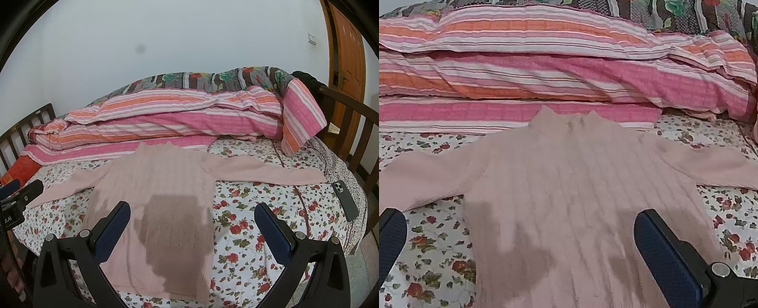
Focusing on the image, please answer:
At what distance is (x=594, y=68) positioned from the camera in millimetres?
565

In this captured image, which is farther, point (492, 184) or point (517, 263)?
point (492, 184)

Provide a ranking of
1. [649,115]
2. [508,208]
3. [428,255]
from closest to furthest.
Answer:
1. [428,255]
2. [508,208]
3. [649,115]

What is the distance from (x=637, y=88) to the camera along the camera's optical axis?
58.3 centimetres

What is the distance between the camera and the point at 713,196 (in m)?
0.432

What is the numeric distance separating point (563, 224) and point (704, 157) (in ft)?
1.051

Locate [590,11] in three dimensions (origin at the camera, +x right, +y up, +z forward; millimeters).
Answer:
(64, 345, 606)

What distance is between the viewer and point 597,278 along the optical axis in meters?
0.302

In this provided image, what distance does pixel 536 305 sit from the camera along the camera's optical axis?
27.0 centimetres

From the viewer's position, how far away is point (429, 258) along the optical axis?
28.9cm

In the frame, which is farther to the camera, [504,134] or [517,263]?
[504,134]

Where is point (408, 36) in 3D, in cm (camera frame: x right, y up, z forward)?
(-35.3, 26.2, 49.7)

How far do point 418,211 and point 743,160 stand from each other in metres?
0.646

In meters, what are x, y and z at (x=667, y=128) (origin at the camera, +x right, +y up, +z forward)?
(0.238, 0.056, 0.623)

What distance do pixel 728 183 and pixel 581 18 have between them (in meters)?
0.473

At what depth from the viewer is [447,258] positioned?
11.68 inches

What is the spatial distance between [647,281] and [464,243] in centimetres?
23.3

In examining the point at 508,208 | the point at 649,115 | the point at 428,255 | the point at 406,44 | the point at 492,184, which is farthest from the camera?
the point at 649,115

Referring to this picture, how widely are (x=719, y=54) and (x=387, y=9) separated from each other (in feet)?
3.412

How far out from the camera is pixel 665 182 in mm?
447

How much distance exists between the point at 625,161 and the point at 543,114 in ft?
0.608

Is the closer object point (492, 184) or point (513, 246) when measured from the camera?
point (513, 246)

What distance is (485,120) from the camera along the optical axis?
21.59 inches
